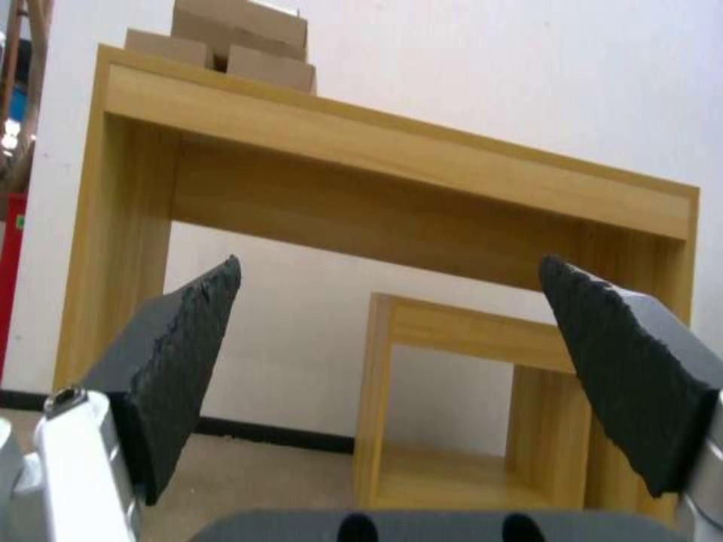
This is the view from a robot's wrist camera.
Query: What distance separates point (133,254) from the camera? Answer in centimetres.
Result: It's roughly 85.8 centimetres from the lens.
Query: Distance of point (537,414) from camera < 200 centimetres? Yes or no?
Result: yes
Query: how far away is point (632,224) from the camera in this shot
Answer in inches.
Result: Estimated at 33.4 inches.
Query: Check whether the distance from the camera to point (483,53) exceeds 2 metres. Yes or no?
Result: no
